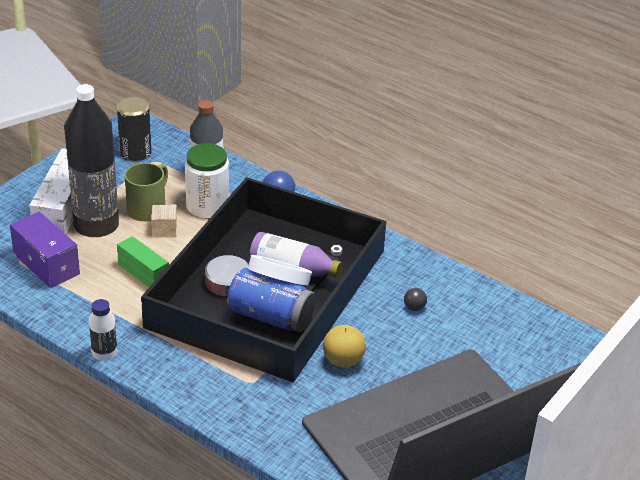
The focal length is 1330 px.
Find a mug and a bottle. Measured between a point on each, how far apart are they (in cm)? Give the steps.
Mug: at (145, 189), depth ≈ 256.1 cm
Bottle: at (102, 331), depth ≈ 226.3 cm
Offset in the image plane ≈ 25.6 cm
Depth offset = 256.1 - 226.3 = 29.8 cm
Total distance = sqrt(offset in the image plane^2 + depth offset^2) = sqrt(25.6^2 + 29.8^2) = 39.3 cm
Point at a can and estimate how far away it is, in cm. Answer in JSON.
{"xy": [222, 273], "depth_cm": 244.0}
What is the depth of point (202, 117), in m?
2.61
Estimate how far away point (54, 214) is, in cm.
253.3
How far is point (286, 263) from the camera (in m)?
2.44
